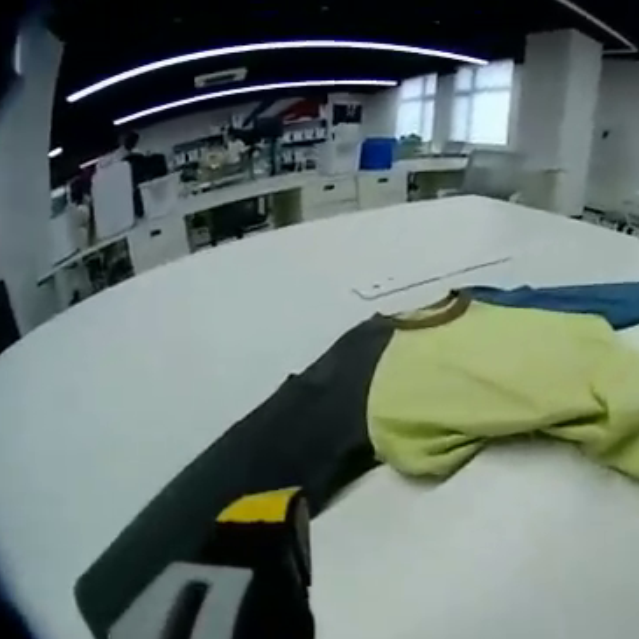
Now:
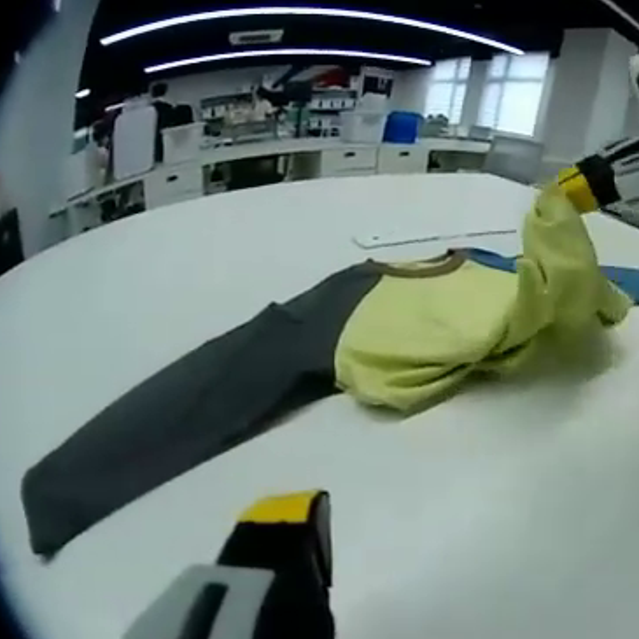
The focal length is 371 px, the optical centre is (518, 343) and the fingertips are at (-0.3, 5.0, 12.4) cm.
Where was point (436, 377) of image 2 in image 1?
[468, 435]
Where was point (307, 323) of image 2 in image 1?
[331, 391]
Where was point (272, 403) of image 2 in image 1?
[316, 484]
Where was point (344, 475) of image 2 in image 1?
[387, 543]
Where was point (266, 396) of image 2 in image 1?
[309, 477]
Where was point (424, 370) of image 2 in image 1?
[456, 430]
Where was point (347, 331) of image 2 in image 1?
[373, 396]
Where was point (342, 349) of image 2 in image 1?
[372, 417]
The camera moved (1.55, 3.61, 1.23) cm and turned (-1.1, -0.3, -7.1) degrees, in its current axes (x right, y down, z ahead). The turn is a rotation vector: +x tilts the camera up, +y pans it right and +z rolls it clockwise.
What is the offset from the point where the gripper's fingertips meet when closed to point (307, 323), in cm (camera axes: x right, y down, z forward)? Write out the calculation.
Same point in image 1: (331, 391)
Lens distortion: too large to triangulate
Depth ≈ 29.7 cm
Right of the camera ≈ -19.2 cm
Down from the camera ≈ -1.8 cm
Offset = (right, down, depth) - fingertips = (-19.2, -1.8, 29.7) - (-0.3, 5.0, 12.4) = (-18.9, -6.8, 17.3) cm
Would the fingertips close on that exact spot? no
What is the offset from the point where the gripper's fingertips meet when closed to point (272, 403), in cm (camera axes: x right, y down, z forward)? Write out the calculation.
Same point in image 1: (316, 484)
Lens distortion: too large to triangulate
Depth ≈ 21.0 cm
Right of the camera ≈ -16.9 cm
Down from the camera ≈ 4.1 cm
Offset = (right, down, depth) - fingertips = (-16.9, 4.1, 21.0) - (-0.3, 5.0, 12.4) = (-16.6, -0.9, 8.6) cm
Would the fingertips close on that exact spot? no
